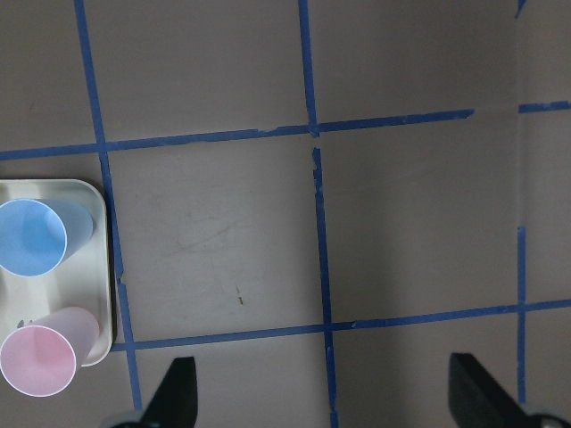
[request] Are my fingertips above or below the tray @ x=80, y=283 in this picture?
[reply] below
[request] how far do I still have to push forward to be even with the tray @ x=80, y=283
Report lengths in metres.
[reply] 0.324 m
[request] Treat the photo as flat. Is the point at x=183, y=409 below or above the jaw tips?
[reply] below
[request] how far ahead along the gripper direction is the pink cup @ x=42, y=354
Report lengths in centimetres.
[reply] 29.7 cm
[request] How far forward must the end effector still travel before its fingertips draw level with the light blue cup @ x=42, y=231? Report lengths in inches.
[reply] 12.1 in
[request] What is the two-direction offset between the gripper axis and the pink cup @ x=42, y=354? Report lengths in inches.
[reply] 11.7 in left, then 5.4 in down
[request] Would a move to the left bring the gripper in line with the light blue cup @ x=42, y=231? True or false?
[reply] true
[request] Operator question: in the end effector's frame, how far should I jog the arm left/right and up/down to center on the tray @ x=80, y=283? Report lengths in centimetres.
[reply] 26.1 cm left, then 6.0 cm down
